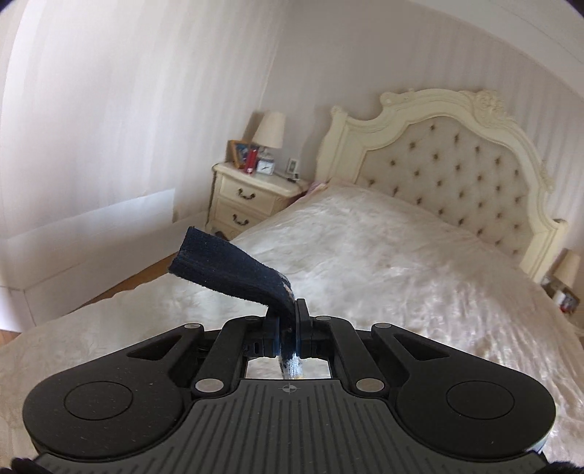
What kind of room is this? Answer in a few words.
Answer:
A bedroom
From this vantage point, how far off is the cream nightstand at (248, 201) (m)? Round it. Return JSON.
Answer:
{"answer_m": 1.6}
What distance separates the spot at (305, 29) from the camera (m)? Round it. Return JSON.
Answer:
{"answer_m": 1.4}
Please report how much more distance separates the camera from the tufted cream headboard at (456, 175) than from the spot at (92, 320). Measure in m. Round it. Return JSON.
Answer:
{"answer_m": 1.0}
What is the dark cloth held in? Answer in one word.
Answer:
Gripper
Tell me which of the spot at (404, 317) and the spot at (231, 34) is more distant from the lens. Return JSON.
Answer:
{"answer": "spot at (231, 34)"}
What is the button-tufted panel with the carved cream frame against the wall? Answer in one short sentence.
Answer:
It is the headboard of a bed.
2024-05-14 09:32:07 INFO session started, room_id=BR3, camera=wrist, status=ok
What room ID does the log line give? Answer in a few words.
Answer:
BR3
